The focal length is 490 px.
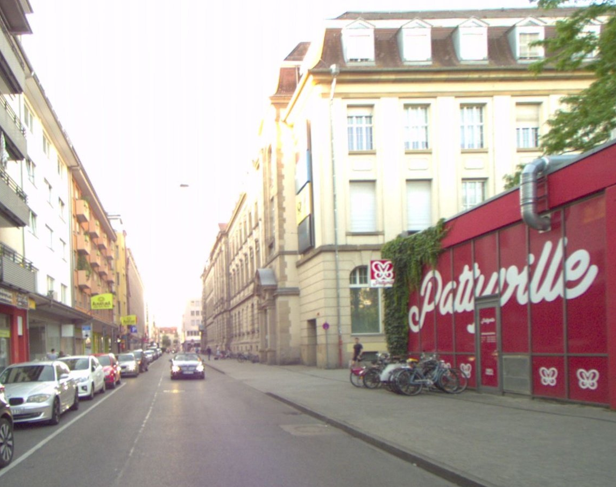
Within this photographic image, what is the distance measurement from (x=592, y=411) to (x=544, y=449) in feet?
13.5

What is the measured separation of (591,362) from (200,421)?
8.03 metres

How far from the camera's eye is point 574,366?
11474 millimetres

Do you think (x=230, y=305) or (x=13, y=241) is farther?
(x=230, y=305)

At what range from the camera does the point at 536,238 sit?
13.0 metres

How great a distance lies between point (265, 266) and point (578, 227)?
30.2m

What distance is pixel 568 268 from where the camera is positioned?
11.9 m

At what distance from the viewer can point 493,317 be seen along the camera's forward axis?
46.4 ft

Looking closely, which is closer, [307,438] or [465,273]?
[307,438]

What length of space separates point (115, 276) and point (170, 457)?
5094 centimetres

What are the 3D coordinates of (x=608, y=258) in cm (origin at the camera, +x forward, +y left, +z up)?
(1110, -543, -45)

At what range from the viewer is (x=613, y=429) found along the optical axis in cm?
899

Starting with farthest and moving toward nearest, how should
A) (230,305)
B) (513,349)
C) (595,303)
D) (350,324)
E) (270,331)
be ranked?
(230,305) > (270,331) > (350,324) > (513,349) > (595,303)

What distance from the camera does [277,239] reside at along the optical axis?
36490mm

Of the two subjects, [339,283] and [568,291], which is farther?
[339,283]

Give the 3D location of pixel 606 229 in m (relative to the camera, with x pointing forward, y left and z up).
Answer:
(11.25, -5.41, 0.08)

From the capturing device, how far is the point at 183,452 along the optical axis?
7.14 meters

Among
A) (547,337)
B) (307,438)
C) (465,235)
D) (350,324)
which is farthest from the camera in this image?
(350,324)

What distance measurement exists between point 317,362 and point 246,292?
2331 cm

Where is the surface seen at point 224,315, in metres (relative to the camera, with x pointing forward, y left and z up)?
(69.89, 12.30, -10.01)

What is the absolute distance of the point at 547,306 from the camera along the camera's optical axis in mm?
12445

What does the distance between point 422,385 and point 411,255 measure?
5125 millimetres

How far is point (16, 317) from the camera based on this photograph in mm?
19853
